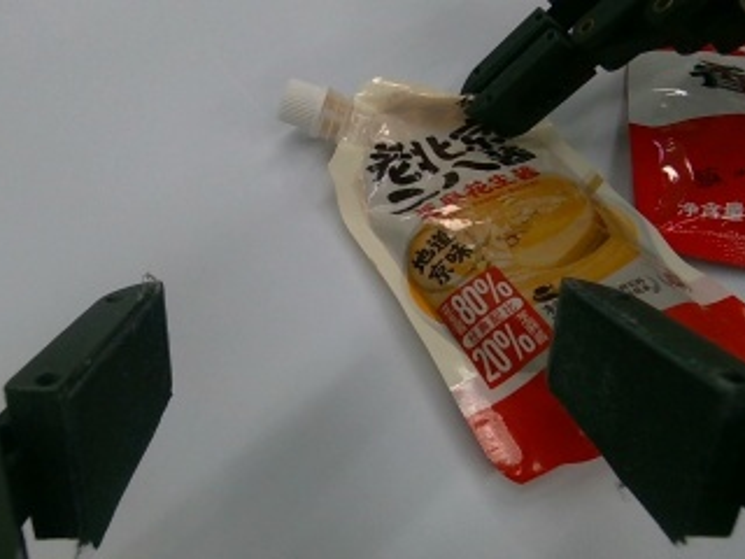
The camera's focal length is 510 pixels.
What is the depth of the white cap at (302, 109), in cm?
19.7
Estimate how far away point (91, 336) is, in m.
0.07
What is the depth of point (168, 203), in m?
0.20
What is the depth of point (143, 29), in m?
0.27
